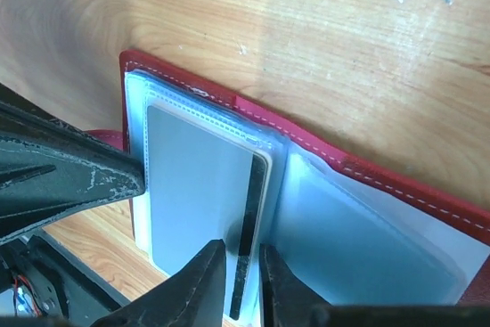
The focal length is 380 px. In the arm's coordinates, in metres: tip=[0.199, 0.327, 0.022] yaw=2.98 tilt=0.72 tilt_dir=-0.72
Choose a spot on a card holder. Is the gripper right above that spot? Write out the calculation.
Card holder: pixel (478, 261)
Spot straight below the gripper: (241, 249)
Offset right in the image: about 0.077 m
Offset up in the image: about 0.028 m (measured parallel to the ground, though from here the point appears below the landing spot)
Image right, in the arm's axes = (cos(yaw), sin(yaw)) = (cos(2.98), sin(2.98)) = (-0.987, 0.161)
Image up, in the arm's axes = (-sin(yaw), cos(yaw)) = (-0.161, -0.987)
Move = offset right * image right + offset up * image up = 0.077 * (-0.987, 0.161) + 0.028 * (-0.161, -0.987) = (-0.081, -0.015) m
New position = tip + move = (0.199, 0.327) + (-0.081, -0.015) = (0.118, 0.312) m
Distance to move = sqrt((-0.081)^2 + (-0.015)^2) = 0.082 m
Lined up (within 0.02 m)? 0.082 >= 0.02, so no
